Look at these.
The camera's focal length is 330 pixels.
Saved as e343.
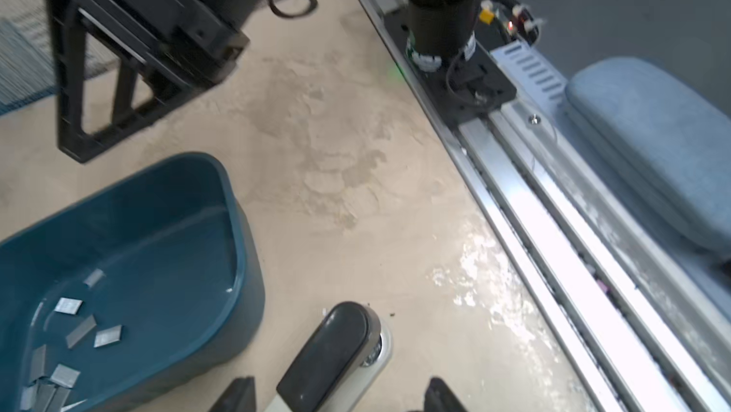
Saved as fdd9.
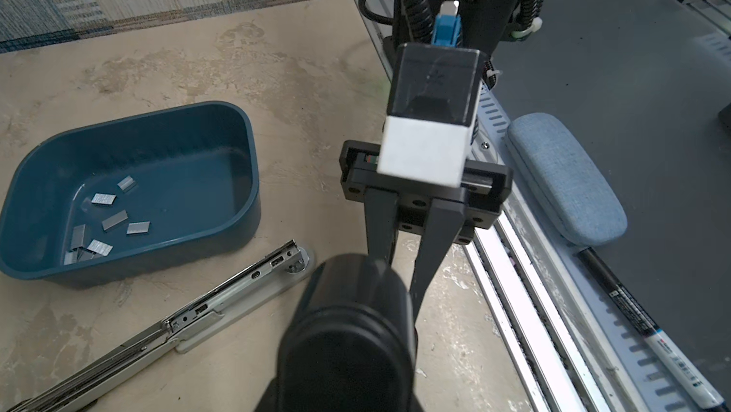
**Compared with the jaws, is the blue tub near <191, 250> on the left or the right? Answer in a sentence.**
For the blue tub near <191, 250>, it's left.

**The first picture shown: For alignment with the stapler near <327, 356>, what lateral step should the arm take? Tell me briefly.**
About 3 mm left.

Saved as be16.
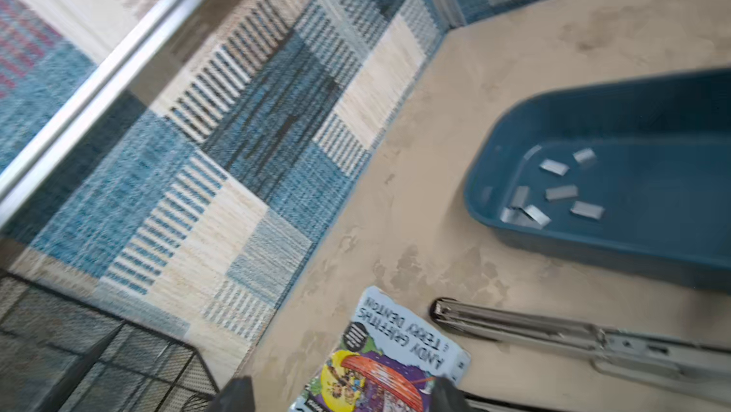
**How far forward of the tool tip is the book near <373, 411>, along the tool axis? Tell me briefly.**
Roughly 146 mm.

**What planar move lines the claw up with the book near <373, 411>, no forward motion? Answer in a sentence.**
Shift it 39 mm right and 231 mm down.

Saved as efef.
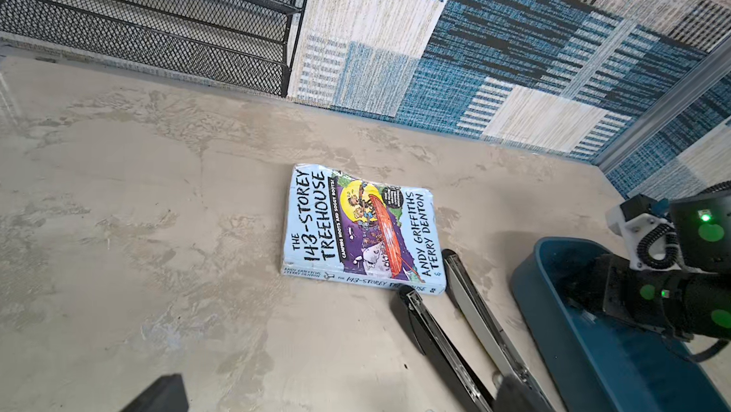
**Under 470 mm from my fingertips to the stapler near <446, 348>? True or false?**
True

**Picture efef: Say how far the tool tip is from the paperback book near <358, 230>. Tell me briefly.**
298 mm, roughly.

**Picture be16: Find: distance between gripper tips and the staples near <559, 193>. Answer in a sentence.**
I estimate 355 mm.

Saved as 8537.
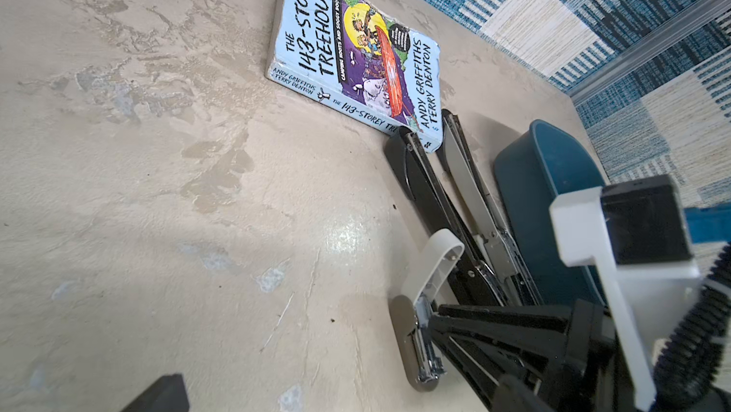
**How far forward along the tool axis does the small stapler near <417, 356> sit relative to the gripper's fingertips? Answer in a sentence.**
The small stapler near <417, 356> is 105 mm ahead.

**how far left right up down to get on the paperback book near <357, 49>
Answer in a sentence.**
Adjust 26 mm right and 75 mm up.

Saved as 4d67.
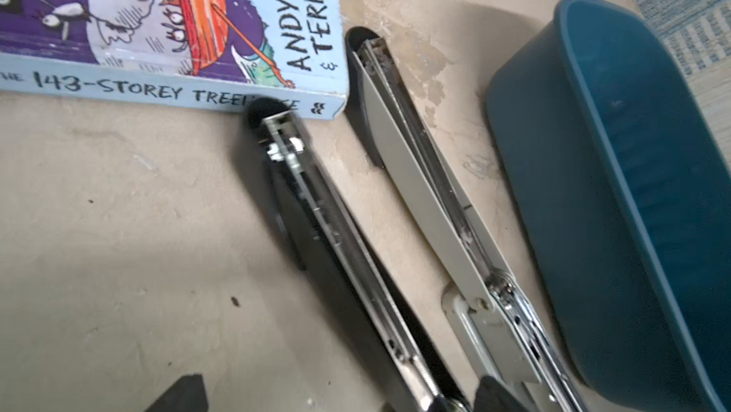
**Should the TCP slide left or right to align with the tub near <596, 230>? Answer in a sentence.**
That's right.

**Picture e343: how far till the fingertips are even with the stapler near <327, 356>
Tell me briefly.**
Around 65 mm to go.

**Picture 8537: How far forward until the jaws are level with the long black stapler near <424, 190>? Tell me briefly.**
Estimated 218 mm.

